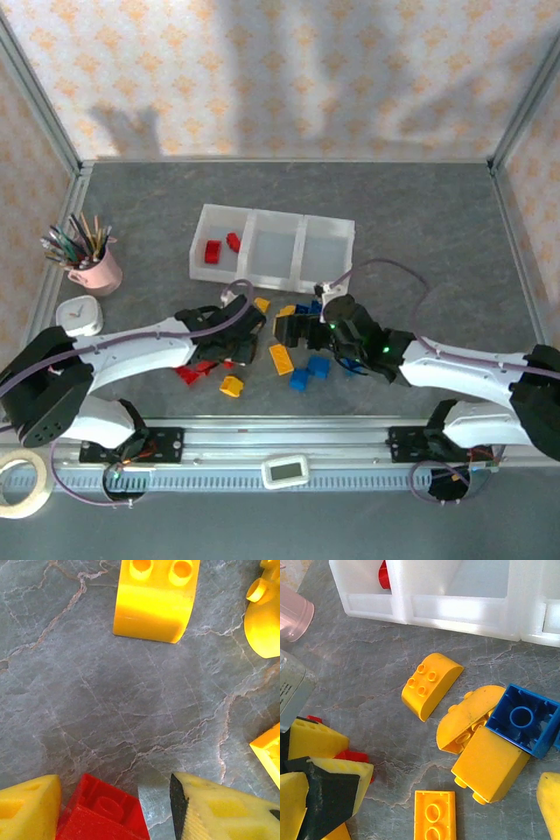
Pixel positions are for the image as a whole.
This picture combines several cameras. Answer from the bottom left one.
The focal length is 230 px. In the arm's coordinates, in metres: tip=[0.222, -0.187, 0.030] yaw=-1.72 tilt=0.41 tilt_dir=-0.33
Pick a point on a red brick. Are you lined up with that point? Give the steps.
Red brick: pixel (101, 811)
Going straight down, the gripper lands at: (115, 767)
Offset right in the picture ≈ -0.007 m
Offset up in the picture ≈ -0.006 m
Picture right, in the arm's axes = (cos(yaw), sin(yaw)) = (cos(-1.72), sin(-1.72)) = (-0.149, -0.989)
Picture up, in the arm's axes = (-sin(yaw), cos(yaw)) = (0.989, -0.149)
Move = offset right × picture right + offset up × picture up = -0.007 × (-0.149, -0.989) + (-0.006) × (0.989, -0.149) = (-0.005, 0.008) m
New position = tip + move = (0.222, -0.187) + (-0.005, 0.008) = (0.217, -0.179) m
Length of the move = √((-0.005)² + 0.008²) = 0.009 m
Lined up (within 0.02 m)? 0.009 < 0.02, so yes
